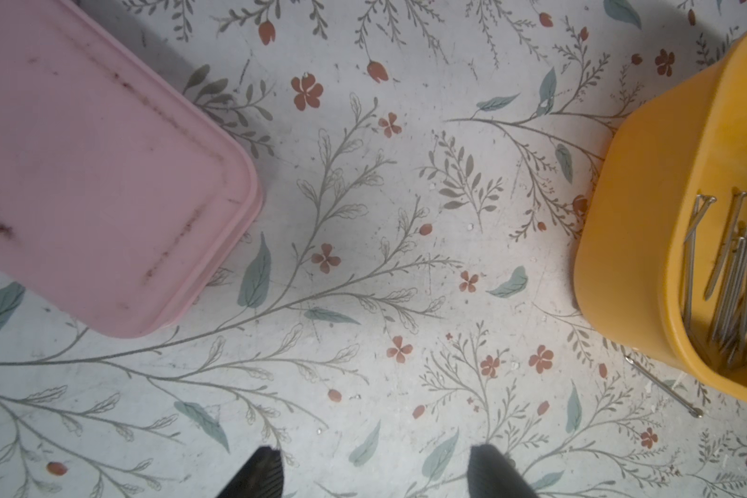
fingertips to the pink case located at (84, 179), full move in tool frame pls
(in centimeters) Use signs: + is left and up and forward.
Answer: [10.6, 6.7, 5.8]
